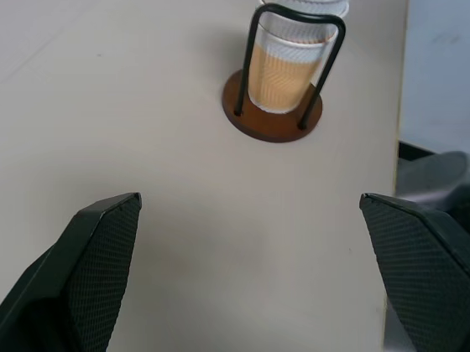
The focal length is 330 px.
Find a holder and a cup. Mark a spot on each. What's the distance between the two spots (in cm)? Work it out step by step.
Holder: at (275, 127), depth ≈ 29.7 cm
Cup: at (284, 66), depth ≈ 26.6 cm
Difference across the image ≈ 4.5 cm
Depth difference = 29.7 - 26.6 = 3.1 cm
Distance = √(difference across the image² + depth difference²) = √(4.5² + 3.1²) = 5.5 cm
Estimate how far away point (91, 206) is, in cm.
8.7
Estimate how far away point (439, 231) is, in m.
0.070
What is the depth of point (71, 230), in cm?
7.2
